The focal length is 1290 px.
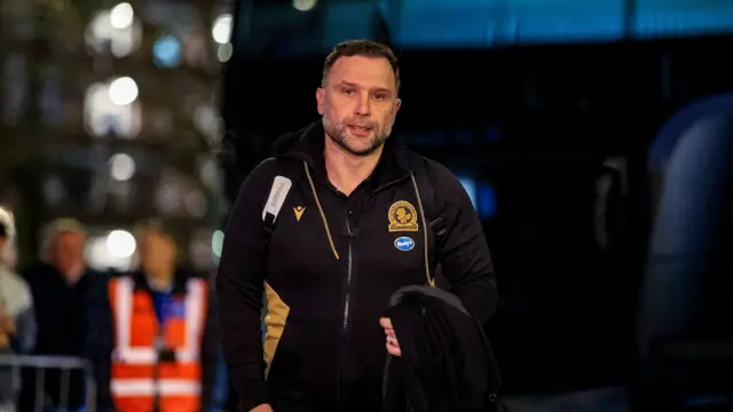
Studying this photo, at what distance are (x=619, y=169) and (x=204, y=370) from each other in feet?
13.5

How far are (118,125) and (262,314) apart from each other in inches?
1404

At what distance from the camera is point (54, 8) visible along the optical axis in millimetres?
20422

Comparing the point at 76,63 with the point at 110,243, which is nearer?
the point at 76,63

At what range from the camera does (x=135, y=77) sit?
29891 millimetres

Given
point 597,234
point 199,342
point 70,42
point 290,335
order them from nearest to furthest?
point 290,335 → point 597,234 → point 199,342 → point 70,42

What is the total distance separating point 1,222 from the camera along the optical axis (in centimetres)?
820

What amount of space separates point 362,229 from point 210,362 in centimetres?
475

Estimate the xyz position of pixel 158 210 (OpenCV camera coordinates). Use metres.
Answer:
(-6.65, 0.13, 41.12)

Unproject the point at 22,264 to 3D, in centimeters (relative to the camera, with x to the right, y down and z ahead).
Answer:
(-583, 100, 2178)

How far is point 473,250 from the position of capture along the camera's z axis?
3750 millimetres

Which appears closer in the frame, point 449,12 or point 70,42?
point 449,12

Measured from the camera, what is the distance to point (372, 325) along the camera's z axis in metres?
3.67

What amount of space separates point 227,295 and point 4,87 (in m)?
22.7

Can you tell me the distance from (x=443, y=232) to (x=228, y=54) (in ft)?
7.60

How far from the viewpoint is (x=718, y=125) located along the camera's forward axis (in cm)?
467

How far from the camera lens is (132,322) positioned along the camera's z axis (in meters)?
8.15

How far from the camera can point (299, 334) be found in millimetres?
3703

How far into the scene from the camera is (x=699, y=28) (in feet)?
15.6

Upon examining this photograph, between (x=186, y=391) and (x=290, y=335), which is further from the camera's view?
(x=186, y=391)

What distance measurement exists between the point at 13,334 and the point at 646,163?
496 centimetres

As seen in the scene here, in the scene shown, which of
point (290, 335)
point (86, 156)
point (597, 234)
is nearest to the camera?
point (290, 335)

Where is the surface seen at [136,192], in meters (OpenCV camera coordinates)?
(-8.12, -0.47, 45.47)
